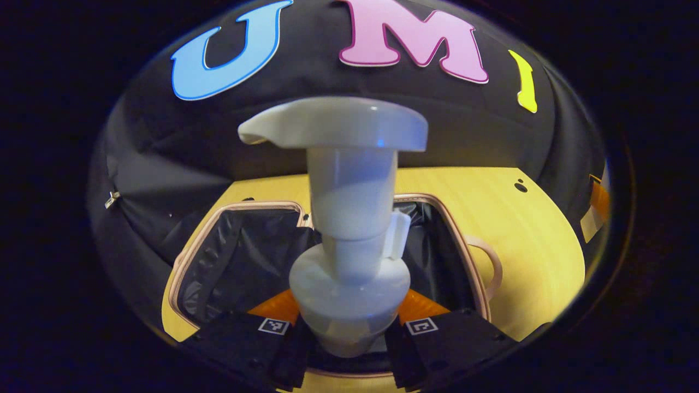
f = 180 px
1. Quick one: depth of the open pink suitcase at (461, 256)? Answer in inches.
7.5 inches
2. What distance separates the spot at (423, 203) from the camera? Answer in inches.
11.7 inches
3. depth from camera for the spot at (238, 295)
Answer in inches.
7.2 inches
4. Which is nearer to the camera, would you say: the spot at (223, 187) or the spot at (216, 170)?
the spot at (216, 170)
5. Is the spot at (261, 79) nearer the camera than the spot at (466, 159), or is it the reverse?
the spot at (261, 79)
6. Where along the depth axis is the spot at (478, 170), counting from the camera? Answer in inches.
18.8 inches
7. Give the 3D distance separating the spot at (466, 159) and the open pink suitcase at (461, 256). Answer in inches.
16.3 inches
